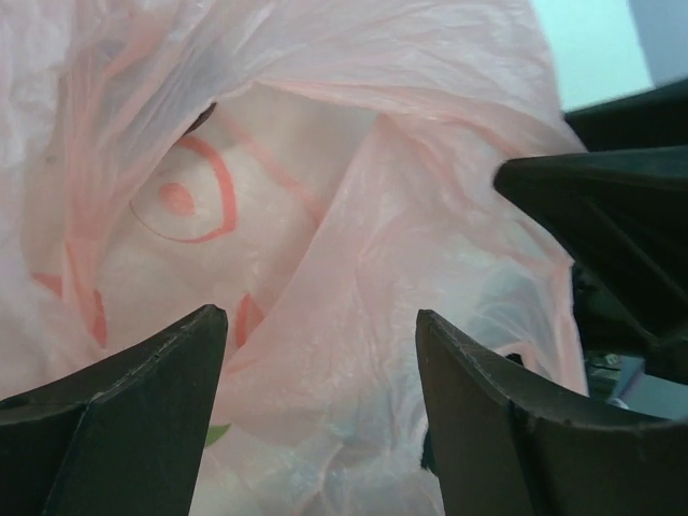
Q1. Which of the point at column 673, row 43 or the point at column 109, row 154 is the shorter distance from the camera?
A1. point at column 109, row 154

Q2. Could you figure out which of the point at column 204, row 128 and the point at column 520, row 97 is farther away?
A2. point at column 204, row 128

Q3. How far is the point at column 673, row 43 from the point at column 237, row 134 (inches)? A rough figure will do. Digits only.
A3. 21

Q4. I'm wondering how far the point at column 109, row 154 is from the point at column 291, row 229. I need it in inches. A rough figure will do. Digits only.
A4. 4

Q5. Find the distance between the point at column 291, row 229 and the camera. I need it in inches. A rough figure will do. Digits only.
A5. 12

